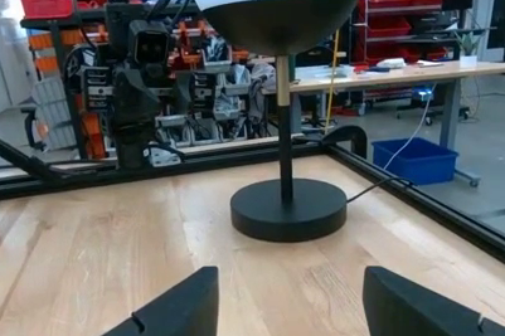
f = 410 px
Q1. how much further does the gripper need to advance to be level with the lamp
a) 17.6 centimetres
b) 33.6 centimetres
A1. b) 33.6 centimetres

